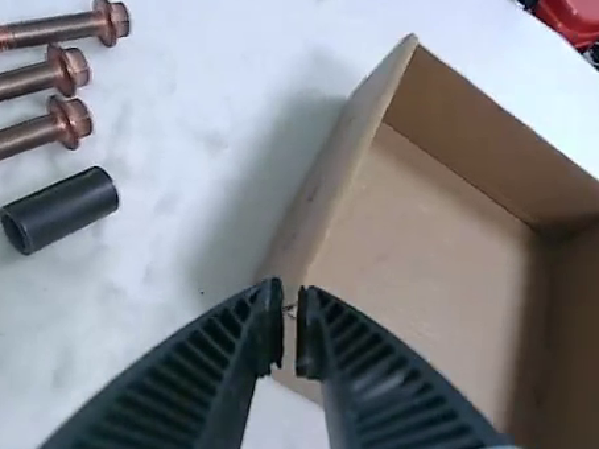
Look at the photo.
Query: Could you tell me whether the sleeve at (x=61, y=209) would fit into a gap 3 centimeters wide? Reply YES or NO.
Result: YES.
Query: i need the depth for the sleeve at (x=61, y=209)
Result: 22.2 centimeters.
